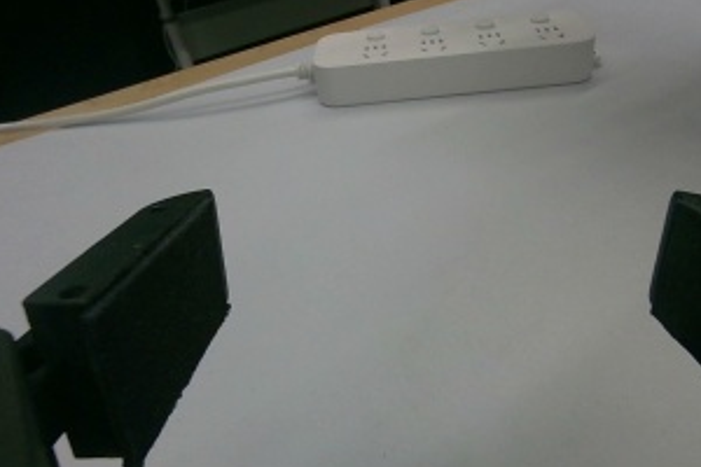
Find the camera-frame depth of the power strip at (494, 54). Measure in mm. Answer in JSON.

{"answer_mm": 357}

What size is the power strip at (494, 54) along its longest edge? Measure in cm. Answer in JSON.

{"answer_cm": 19.9}

